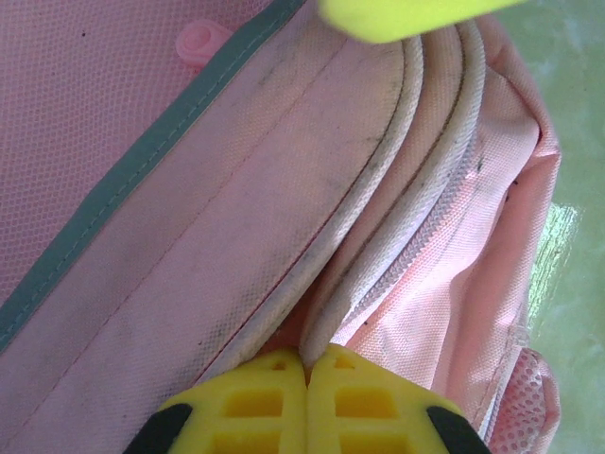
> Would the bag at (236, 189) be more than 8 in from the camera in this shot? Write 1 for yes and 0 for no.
0
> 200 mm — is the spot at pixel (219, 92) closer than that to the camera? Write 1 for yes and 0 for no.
1
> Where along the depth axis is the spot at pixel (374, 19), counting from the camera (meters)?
Depth: 0.069 m.
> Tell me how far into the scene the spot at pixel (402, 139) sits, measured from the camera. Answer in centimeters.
It's roughly 8.1 cm from the lens.
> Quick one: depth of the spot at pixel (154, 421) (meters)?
0.059 m from the camera.
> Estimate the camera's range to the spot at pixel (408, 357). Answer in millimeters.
107 mm or so.
